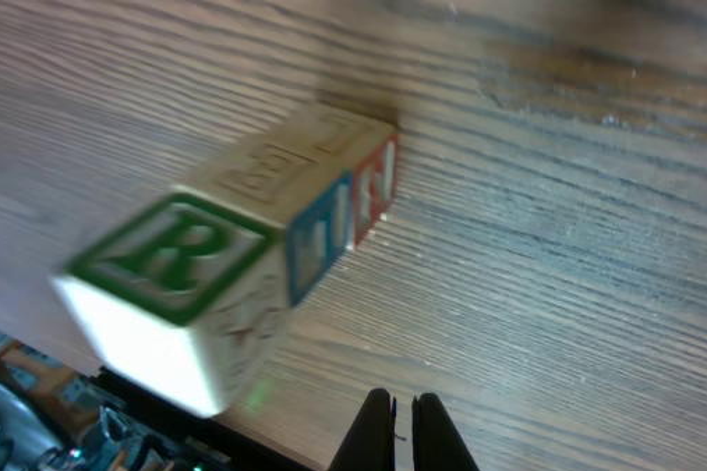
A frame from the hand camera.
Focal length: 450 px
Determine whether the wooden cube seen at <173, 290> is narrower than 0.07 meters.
Yes
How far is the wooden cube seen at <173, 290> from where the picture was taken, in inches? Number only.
3.2
